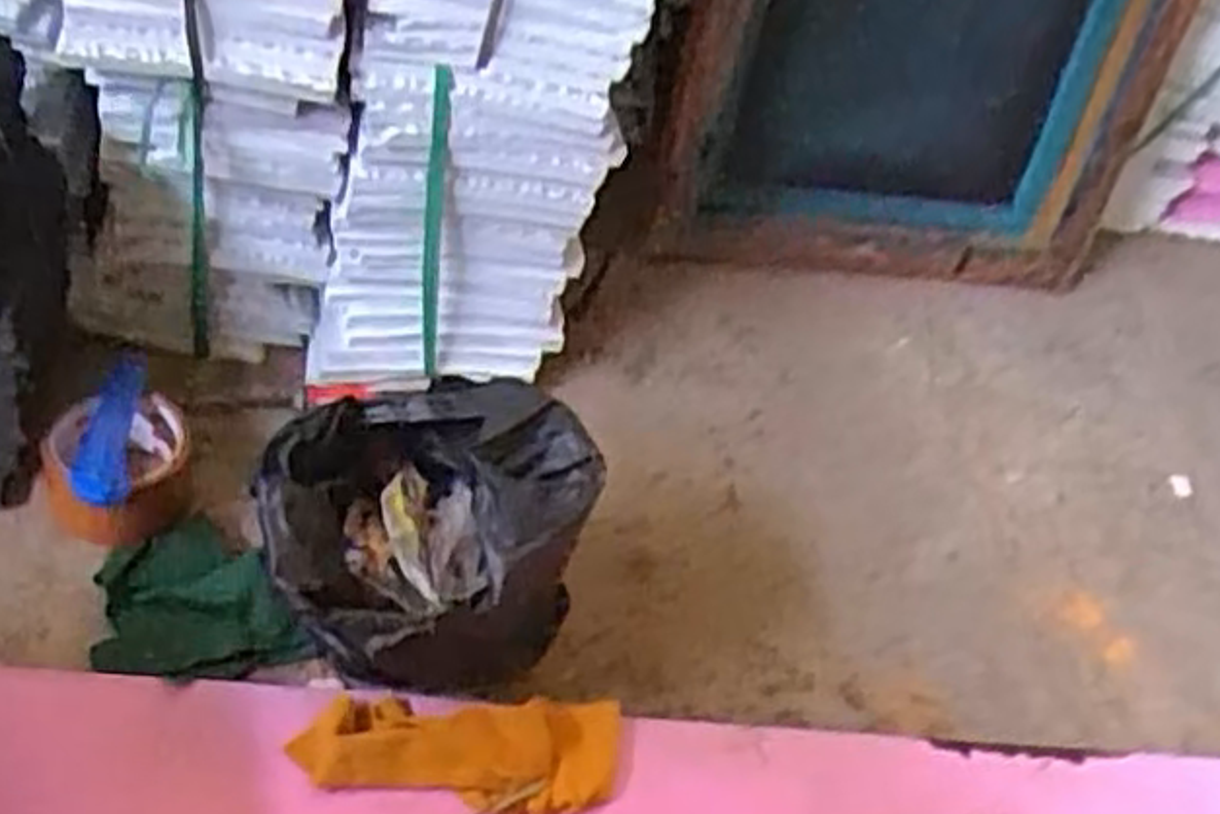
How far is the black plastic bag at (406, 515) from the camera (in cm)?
75.4
